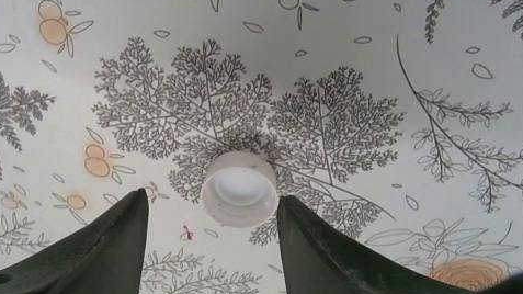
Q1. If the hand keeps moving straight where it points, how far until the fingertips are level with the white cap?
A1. 2.3 cm

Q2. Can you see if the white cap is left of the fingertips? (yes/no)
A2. no

